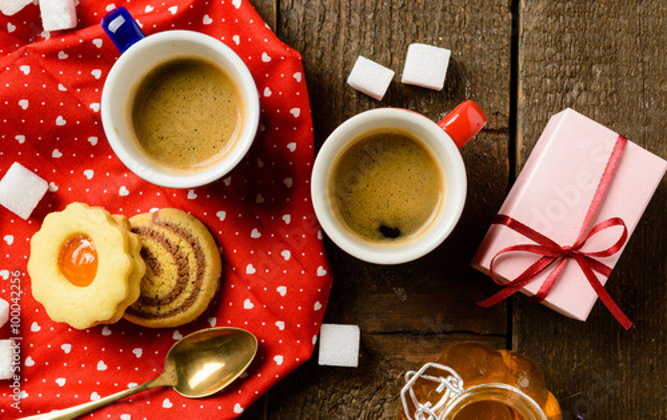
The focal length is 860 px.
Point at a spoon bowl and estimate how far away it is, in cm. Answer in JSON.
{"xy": [211, 360], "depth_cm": 36.8}
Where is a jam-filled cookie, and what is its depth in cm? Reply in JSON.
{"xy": [86, 266], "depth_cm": 35.6}
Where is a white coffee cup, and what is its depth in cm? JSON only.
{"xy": [143, 66], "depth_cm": 34.8}
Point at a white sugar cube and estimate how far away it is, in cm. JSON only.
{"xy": [426, 66], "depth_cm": 37.2}
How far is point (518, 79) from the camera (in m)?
0.382
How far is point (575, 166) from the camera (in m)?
0.355
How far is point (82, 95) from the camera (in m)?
0.369
